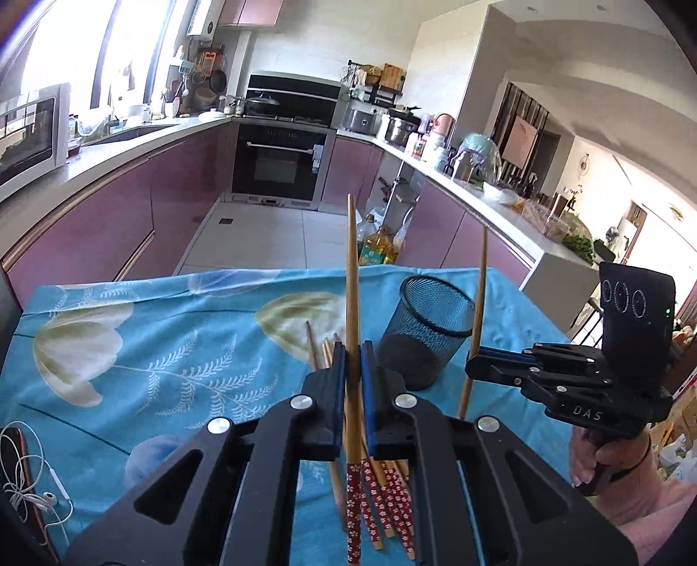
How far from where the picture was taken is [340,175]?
2291 millimetres

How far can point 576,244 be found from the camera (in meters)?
0.82

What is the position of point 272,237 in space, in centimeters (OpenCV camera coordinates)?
(-57.6, -32.1, 190.5)

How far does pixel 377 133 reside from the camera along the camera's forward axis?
2.26m

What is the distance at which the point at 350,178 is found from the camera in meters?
2.32

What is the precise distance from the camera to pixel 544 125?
9.394 ft

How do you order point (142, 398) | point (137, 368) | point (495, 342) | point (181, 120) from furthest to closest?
point (181, 120), point (495, 342), point (137, 368), point (142, 398)

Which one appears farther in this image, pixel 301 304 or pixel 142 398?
pixel 301 304

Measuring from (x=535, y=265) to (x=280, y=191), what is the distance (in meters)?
2.16

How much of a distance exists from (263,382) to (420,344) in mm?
157

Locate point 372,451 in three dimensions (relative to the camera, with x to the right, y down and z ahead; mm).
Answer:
(6, 50, 68)

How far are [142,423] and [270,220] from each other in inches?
83.71

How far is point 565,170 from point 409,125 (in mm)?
3678

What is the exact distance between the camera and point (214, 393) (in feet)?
0.69

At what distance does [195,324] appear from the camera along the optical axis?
264 mm

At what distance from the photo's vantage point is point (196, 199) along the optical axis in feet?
4.81

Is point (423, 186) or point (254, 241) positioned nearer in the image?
point (423, 186)

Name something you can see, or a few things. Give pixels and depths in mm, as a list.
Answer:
- black oven (279, 161): 2111 mm
